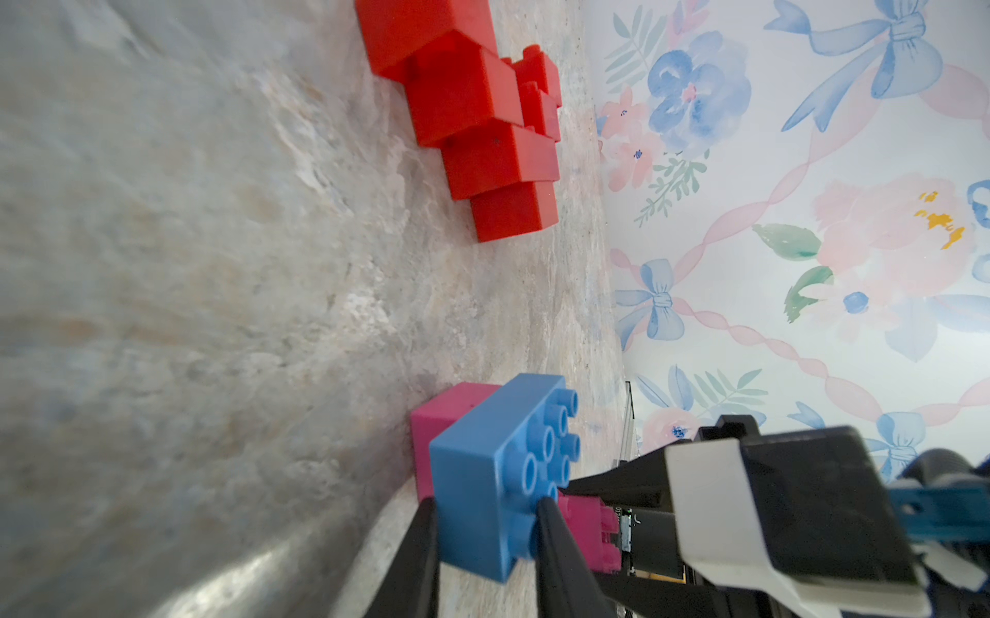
### Imagine walking toward the camera from a point far beyond both objects along its line of sight. Which would you reach second, the blue lego brick at (x=503, y=456) or the pink brick at (x=459, y=400)?
Options: the blue lego brick | the pink brick
the blue lego brick

### Using a heat-style depth colormap where near is light and far is dark, would the pink brick at (x=459, y=400) or the blue lego brick at (x=503, y=456) be the lighter patch? Answer the pink brick at (x=459, y=400) or the blue lego brick at (x=503, y=456).
Options: the blue lego brick | the pink brick
the blue lego brick

